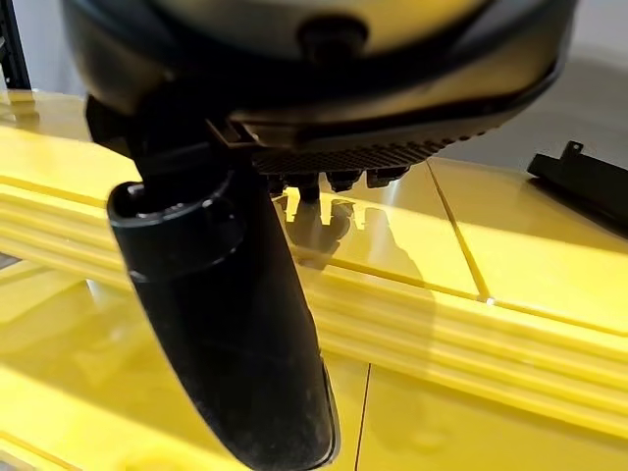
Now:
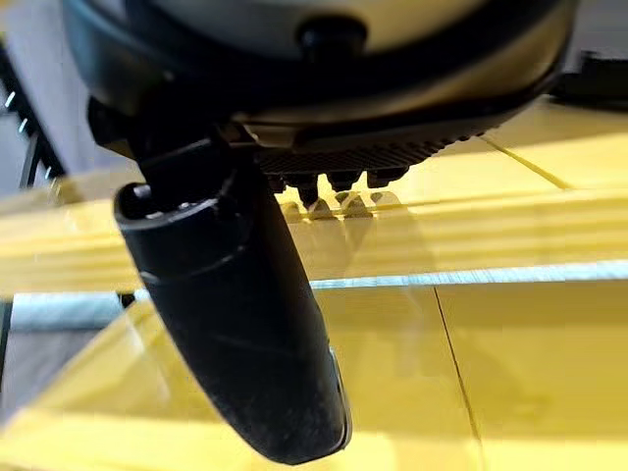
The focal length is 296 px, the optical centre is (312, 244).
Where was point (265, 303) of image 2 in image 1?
on the gripper
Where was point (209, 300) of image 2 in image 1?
on the gripper
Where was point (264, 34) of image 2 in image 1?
on the gripper
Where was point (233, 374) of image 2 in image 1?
on the gripper
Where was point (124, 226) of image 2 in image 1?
on the gripper
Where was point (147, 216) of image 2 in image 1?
on the gripper
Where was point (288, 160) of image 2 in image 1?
on the gripper
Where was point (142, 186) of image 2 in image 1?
on the gripper
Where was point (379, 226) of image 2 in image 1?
hidden
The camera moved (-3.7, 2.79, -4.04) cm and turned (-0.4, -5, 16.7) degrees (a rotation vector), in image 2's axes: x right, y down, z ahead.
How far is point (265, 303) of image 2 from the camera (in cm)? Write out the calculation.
In image 1: it moves with the camera, so can't triangulate
Depth by eye ≈ 6.8 cm
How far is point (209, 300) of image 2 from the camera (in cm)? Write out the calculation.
In image 1: it moves with the camera, so can't triangulate
Depth by eye ≈ 6.5 cm
